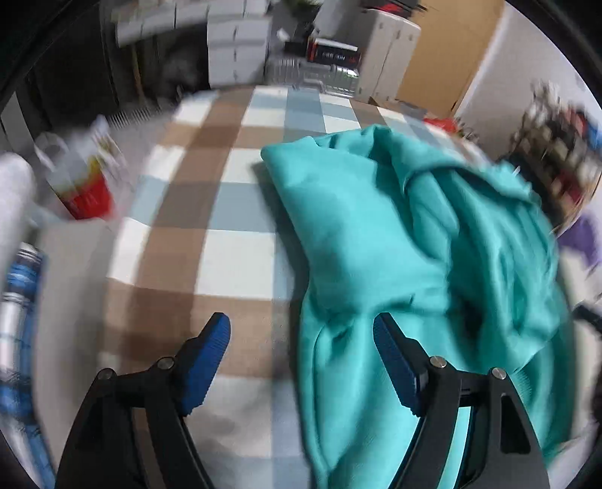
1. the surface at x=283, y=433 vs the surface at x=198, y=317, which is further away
That's the surface at x=198, y=317.
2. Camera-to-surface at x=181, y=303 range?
0.169 m or so.
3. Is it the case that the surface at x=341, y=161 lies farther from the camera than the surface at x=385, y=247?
Yes
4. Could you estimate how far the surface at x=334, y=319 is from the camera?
It's roughly 0.162 m from the lens.
